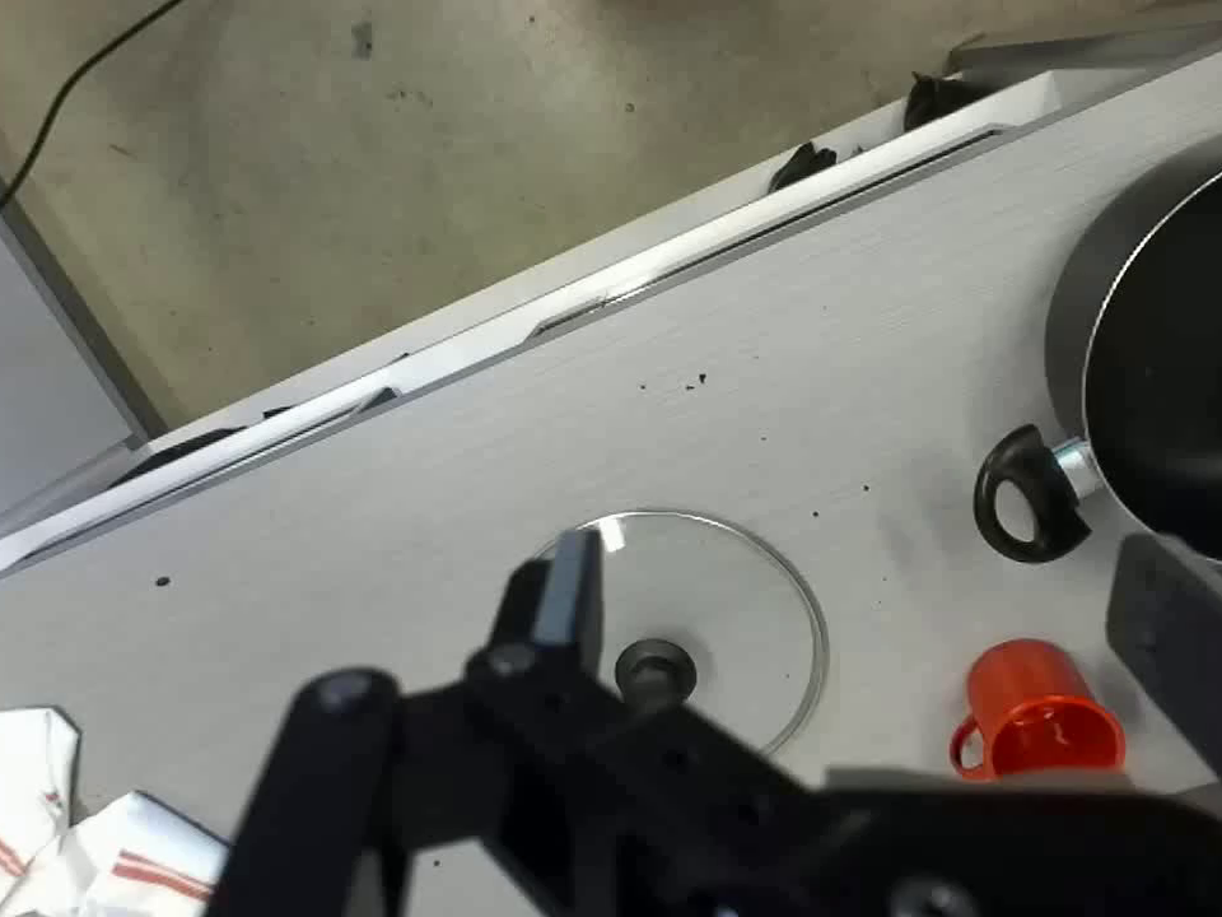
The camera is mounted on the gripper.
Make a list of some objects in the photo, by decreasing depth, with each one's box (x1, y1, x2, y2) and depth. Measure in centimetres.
1. glass pot lid: [577, 509, 827, 753]; 70.3 cm
2. orange mug: [950, 639, 1125, 781]; 68.3 cm

